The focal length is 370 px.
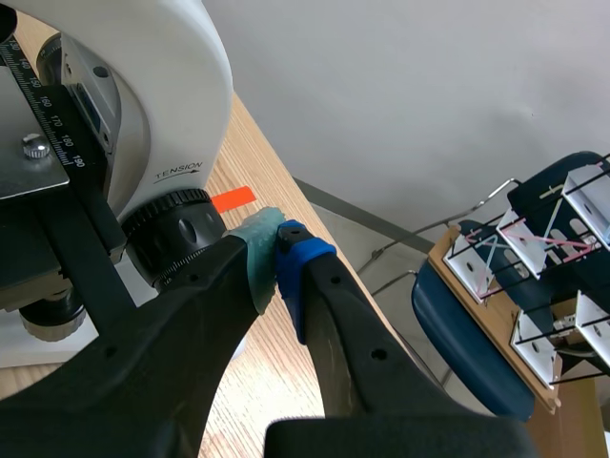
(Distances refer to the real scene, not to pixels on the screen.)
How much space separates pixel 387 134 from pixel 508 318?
0.635 m

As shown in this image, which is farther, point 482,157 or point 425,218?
point 425,218

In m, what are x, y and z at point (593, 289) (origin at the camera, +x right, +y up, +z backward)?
(0.779, -0.173, -1.016)

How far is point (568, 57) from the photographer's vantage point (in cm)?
88.4

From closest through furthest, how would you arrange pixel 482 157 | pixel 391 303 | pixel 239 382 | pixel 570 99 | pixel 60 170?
1. pixel 60 170
2. pixel 239 382
3. pixel 570 99
4. pixel 482 157
5. pixel 391 303

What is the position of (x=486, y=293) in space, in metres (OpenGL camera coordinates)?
(0.475, -0.180, -1.004)

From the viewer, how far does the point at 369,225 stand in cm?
155.0

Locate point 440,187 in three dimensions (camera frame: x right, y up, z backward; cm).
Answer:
(45.9, 14.0, -131.9)

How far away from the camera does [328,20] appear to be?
86.1 centimetres

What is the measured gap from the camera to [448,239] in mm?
1065

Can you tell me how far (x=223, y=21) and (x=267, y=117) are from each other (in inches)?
11.86

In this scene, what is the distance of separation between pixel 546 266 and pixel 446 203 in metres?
0.404

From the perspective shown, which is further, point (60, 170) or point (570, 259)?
point (570, 259)

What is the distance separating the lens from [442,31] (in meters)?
0.863

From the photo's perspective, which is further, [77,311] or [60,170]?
[77,311]

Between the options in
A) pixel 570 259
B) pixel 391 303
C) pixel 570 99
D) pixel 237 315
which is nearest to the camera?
pixel 237 315

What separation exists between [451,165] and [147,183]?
1195 mm

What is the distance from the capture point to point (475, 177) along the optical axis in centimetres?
126.0

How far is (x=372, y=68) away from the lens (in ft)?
3.149

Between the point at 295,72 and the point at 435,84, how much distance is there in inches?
14.57

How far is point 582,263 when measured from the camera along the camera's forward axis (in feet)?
3.371

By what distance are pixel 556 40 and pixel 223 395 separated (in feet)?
3.338

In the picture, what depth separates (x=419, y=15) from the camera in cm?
83.8
